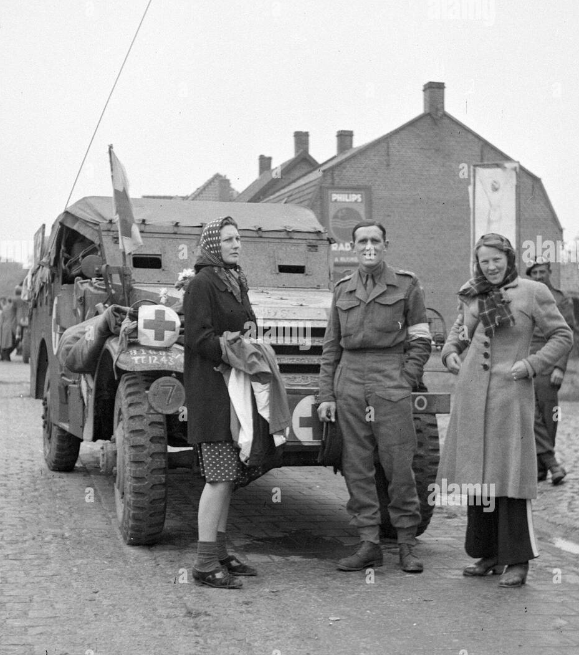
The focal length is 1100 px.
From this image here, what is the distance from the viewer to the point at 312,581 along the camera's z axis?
5.86 m

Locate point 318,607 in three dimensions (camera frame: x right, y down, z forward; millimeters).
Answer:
(142, 1356, 5293)

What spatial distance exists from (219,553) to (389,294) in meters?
1.69

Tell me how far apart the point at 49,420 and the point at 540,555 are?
15.8 ft

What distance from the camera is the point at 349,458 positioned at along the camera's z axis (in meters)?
6.08

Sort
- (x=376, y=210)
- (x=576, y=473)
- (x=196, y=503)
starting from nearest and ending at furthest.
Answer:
(x=196, y=503) < (x=576, y=473) < (x=376, y=210)

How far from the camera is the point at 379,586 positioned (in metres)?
5.77

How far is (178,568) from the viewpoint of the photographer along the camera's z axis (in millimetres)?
6095

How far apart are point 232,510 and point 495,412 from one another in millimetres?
2892

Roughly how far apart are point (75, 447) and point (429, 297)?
35.6m

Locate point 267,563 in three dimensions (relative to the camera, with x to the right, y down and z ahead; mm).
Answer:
(-129, 1357, 6314)

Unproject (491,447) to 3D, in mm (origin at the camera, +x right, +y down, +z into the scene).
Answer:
(1067, 636, 5823)

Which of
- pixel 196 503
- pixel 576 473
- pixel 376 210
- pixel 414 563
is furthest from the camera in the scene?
pixel 376 210

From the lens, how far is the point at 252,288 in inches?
327

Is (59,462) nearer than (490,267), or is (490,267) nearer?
(490,267)

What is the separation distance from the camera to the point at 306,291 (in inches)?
332

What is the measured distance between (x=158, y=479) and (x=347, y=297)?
1.49m

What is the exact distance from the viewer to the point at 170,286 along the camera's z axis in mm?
8169

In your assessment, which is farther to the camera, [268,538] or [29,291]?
[29,291]

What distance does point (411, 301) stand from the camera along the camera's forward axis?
612 cm

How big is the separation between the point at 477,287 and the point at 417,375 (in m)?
0.59

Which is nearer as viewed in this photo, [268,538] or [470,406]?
[470,406]

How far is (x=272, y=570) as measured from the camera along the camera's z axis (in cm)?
612
